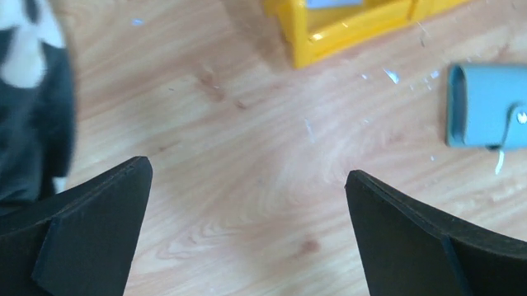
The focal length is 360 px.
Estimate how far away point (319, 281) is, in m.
0.325
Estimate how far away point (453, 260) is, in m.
0.072
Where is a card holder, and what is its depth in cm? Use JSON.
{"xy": [508, 98], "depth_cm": 31.5}
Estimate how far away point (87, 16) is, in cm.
28.8
